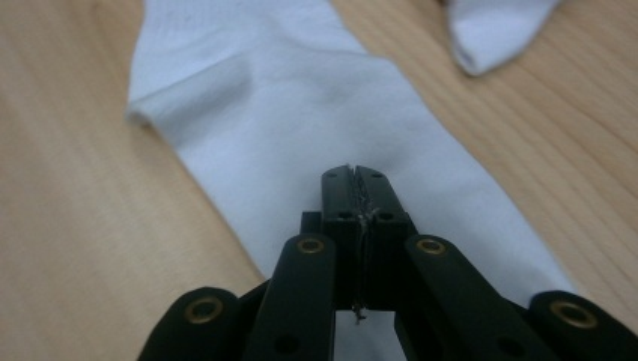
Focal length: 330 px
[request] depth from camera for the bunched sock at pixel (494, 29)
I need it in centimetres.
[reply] 12.7 cm.
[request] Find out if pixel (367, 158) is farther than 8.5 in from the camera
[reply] No.
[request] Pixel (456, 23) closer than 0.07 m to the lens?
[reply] No.
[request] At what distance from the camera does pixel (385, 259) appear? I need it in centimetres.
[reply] 7.6 cm.
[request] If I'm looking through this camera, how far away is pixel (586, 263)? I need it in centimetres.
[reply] 11.2 cm.
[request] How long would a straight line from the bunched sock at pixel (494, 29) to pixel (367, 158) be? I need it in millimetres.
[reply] 79 mm.
